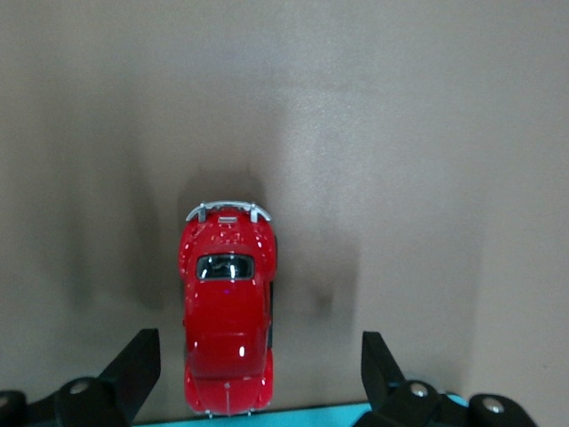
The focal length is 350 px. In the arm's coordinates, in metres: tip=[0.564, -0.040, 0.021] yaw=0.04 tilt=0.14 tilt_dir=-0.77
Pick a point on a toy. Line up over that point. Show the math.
Toy: at (228, 244)
Going straight down, the gripper lands at: (263, 340)
Error right in the picture ≈ -0.014 m
Error up in the picture ≈ 0.049 m
Picture right, in the arm's axes = (cos(yaw), sin(yaw)) = (cos(0.04), sin(0.04)) = (0.999, 0.040)
Picture up, in the arm's axes = (-sin(yaw), cos(yaw)) = (-0.040, 0.999)
Move = error right × picture right + error up × picture up = -0.014 × (0.999, 0.040) + 0.049 × (-0.040, 0.999) = (-0.016, 0.048) m
New position = tip + move = (0.564, -0.040) + (-0.016, 0.048) = (0.548, 0.008) m
Distance to move = √((-0.016)² + 0.048²) = 0.051 m
Lined up before the move (within 0.02 m)? 0.051 ≥ 0.02, so no
